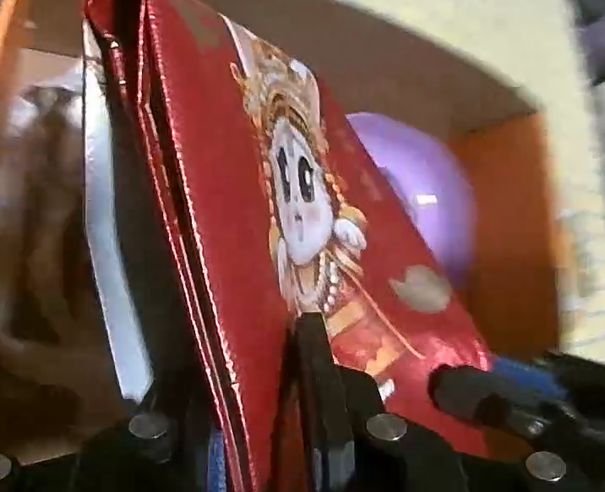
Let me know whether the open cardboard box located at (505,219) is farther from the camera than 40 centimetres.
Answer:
no
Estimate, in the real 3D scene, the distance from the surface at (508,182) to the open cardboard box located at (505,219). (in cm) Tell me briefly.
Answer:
Somewhere around 2.2 centimetres.
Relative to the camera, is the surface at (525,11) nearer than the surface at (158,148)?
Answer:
no
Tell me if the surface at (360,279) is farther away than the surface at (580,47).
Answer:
no
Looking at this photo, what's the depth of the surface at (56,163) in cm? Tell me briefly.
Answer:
21.1 centimetres from the camera.
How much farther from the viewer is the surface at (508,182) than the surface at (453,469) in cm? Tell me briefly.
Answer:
It's 22.3 centimetres deeper.
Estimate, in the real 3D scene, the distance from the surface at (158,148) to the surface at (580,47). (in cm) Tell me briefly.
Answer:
Estimated: 69.8 centimetres.
